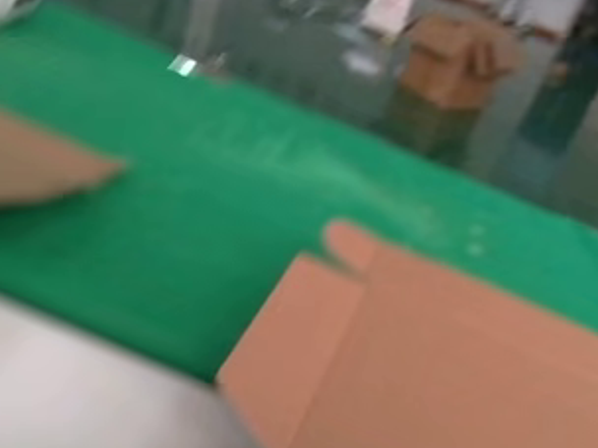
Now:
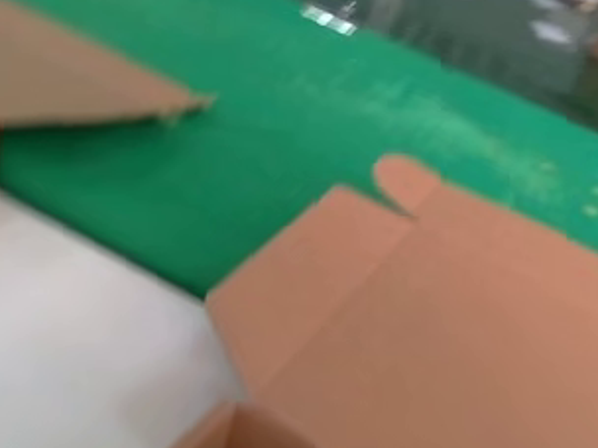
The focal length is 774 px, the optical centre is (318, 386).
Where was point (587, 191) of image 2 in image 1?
[466, 231]
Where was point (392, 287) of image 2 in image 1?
[366, 349]
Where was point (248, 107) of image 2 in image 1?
[154, 167]
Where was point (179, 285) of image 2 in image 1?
[145, 357]
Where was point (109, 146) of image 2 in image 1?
[37, 218]
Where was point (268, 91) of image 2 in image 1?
[167, 150]
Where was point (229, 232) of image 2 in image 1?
[176, 299]
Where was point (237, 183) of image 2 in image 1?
[168, 248]
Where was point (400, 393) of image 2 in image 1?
out of view
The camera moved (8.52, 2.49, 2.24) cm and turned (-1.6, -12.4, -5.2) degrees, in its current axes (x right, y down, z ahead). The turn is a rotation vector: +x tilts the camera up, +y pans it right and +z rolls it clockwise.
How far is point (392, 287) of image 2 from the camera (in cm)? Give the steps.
In image 1: (366, 349)
Lens distortion: small
Without the rotation = (366, 349) rotated by (1.6, 12.4, 5.2) degrees = (544, 338)
Shift in x = 544 - 392 = 152 px
Pixels from centre = 544 - 318 = 226 px
Depth = (focal length * move right - pixels from centre * move ahead) / shift = (774 * 8.52 - 226 * 2.24) / 152 = (6594.48 - 506.24) / 152 = 6088.24 / 152 = 40.1 cm
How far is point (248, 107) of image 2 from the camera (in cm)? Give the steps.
In image 1: (154, 167)
Lens distortion: small
Without the rotation = (154, 167) rotated by (1.6, 12.4, 5.2) degrees = (344, 142)
Shift in x = 344 - 248 = 96 px
Pixels from centre = 344 - 318 = 26 px
Depth = (focal length * move right - pixels from centre * move ahead) / shift = (774 * 8.52 - 26 * 2.24) / 96 = (6594.48 - 58.24) / 96 = 6536.24 / 96 = 68.1 cm
